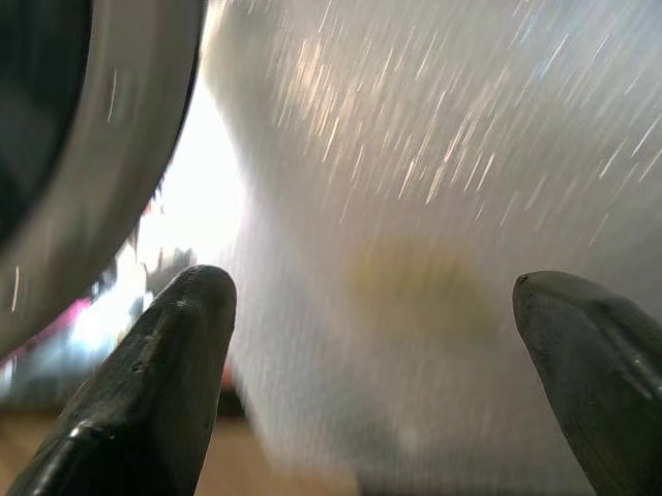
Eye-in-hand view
Q: Distance from camera: which is greater, the spot at (579, 59) or the spot at (282, 27)?
A: the spot at (579, 59)
B: the spot at (282, 27)
A: B
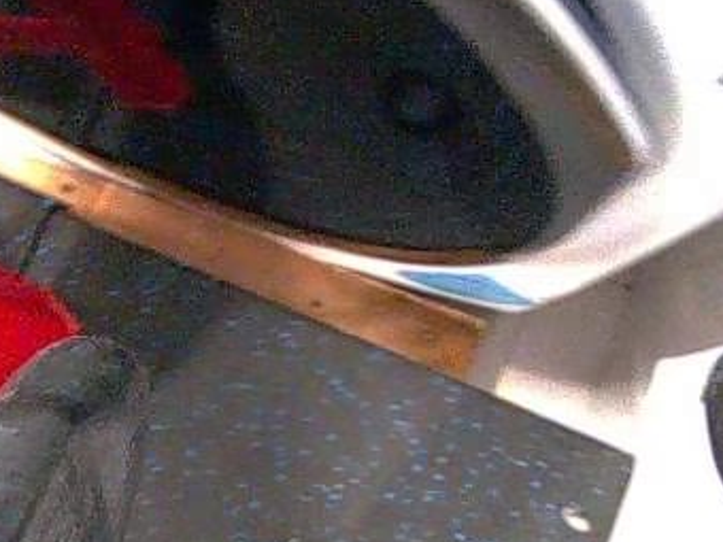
Q: Distance from camera: which is greater, the spot at (613, 185) or the spot at (530, 470)?
A: the spot at (530, 470)
B: the spot at (613, 185)
A: A
